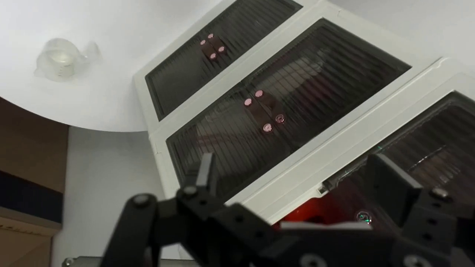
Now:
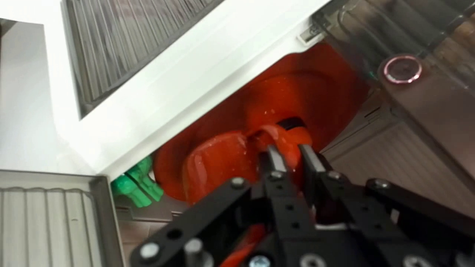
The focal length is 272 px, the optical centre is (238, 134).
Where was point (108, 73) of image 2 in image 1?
hidden
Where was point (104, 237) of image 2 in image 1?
out of view
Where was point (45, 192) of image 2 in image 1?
out of view
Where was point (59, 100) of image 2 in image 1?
hidden
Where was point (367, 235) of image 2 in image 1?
on the gripper
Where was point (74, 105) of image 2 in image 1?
hidden
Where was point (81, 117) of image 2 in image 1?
hidden
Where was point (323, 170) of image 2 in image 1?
on the gripper
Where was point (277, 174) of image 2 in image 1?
on the gripper
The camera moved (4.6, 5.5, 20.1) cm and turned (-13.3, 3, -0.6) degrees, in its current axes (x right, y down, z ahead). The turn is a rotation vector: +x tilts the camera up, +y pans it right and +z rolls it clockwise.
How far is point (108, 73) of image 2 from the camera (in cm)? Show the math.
Same point in image 1: hidden, so can't triangulate
Depth by eye: about 25.6 cm
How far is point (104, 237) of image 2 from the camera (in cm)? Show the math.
Same point in image 1: out of view, so can't triangulate
Depth by eye: about 19.2 cm
